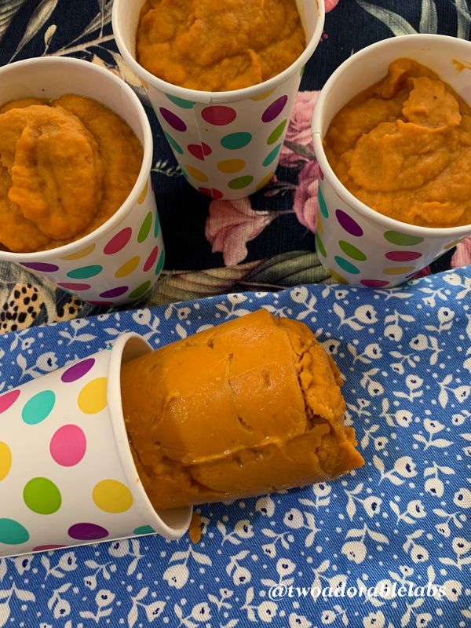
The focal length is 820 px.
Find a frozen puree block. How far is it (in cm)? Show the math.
Location: (236, 414)
Edge pixels: (125, 425), (342, 399)
Size in the image = √((342 - 125)² + (425 - 399)²) = 219 px
Real size ≈ 7.8 cm
Distance from the camera = focal length · real size / size in the image = 820 · 7.8 / 219 = 29.2 cm
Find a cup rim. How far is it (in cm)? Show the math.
Location: (125, 446)
Edge pixels: (115, 342), (165, 537)
Size in the image = √((165 - 115)² + (537 - 342)²) = 201 px
Real size ≈ 7.0 cm
Distance from the camera = focal length · real size / size in the image = 820 · 7.0 / 201 = 28.6 cm
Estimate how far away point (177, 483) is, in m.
0.30
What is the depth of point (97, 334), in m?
0.36
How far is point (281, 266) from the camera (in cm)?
37.9
